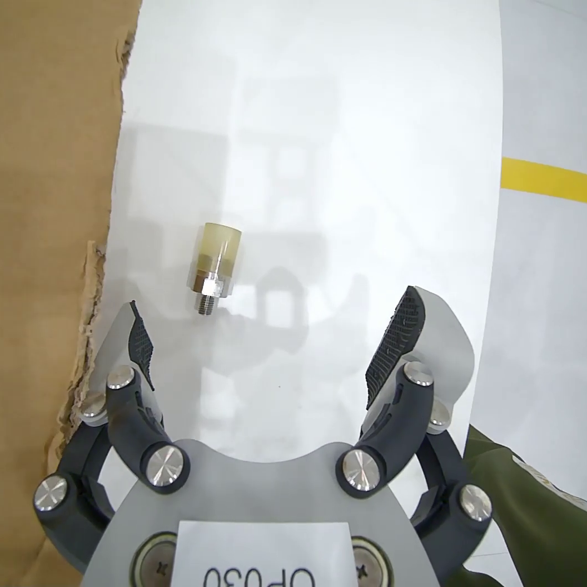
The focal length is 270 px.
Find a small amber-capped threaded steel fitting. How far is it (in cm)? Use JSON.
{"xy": [214, 266], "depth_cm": 17.6}
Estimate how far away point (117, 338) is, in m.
0.100
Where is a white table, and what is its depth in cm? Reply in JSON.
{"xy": [321, 111], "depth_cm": 18.5}
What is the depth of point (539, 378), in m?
0.807
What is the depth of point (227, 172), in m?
0.187
